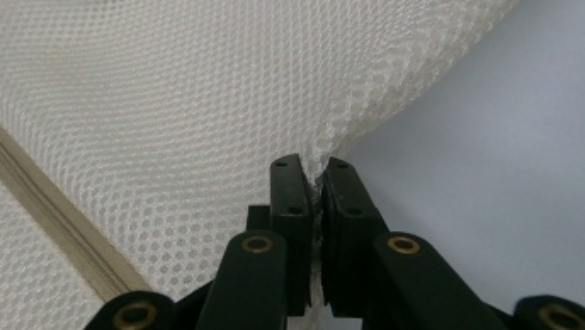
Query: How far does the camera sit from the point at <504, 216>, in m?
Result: 0.128 meters
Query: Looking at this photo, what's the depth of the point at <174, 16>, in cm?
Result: 17.7 centimeters
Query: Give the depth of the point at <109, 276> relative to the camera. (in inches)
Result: 4.5 inches
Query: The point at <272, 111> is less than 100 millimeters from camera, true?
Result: no
